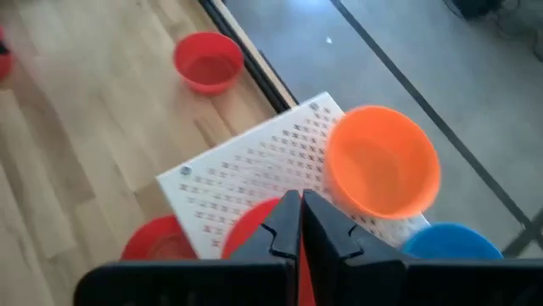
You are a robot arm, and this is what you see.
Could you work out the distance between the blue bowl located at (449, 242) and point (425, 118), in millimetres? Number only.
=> 1698
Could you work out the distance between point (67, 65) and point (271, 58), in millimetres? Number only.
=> 1355
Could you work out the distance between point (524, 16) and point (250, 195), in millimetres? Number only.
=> 3212
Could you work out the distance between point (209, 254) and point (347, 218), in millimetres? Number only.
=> 211
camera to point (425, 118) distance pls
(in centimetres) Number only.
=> 174.6
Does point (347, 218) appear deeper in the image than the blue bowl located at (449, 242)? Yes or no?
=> No.
